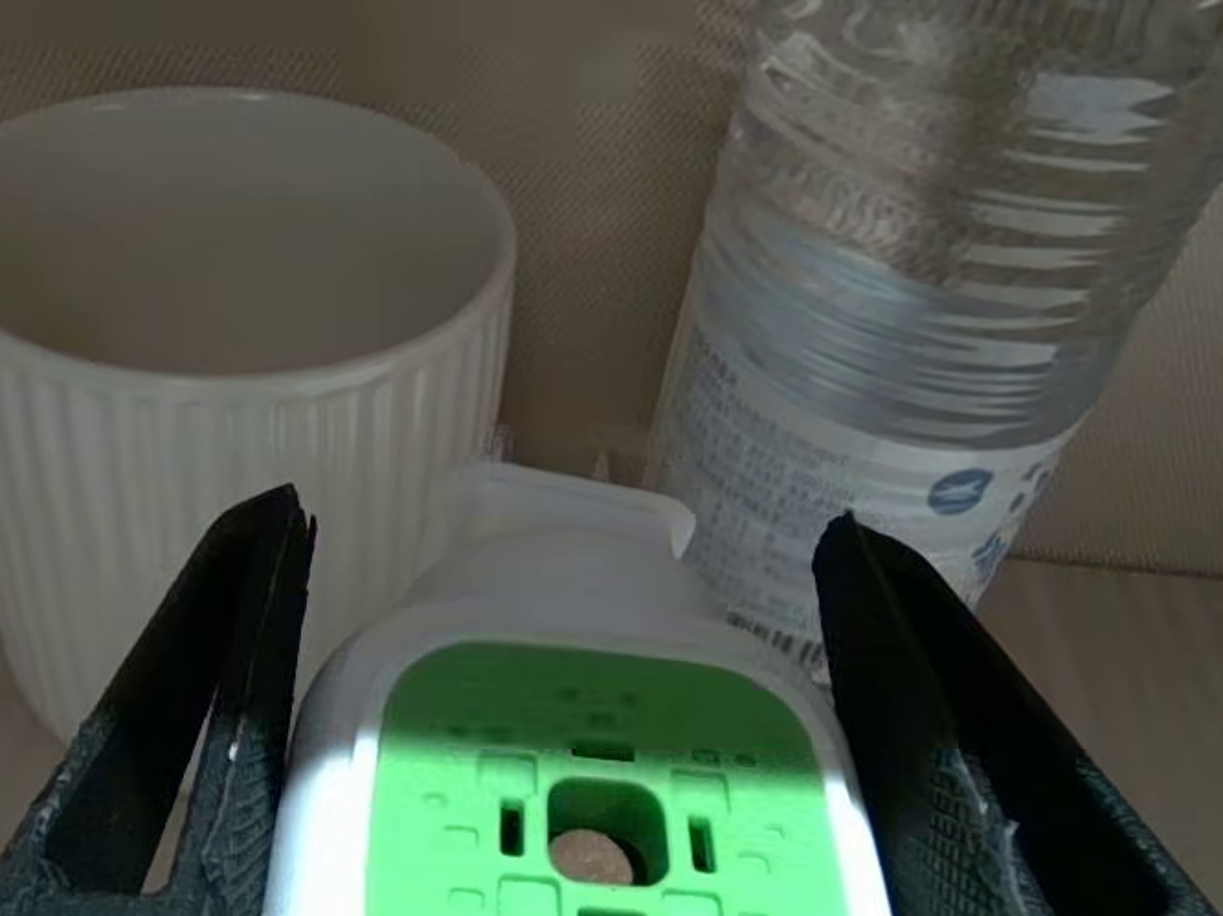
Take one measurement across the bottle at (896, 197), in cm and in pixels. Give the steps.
Real size ≈ 6.6 cm
Endpoints: (740, 106), (1126, 331)
Size in the image = √((1126 - 740)² + (331 - 106)²) = 447 px
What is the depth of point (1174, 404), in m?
0.248
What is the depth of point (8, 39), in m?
0.203
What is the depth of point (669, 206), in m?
0.221
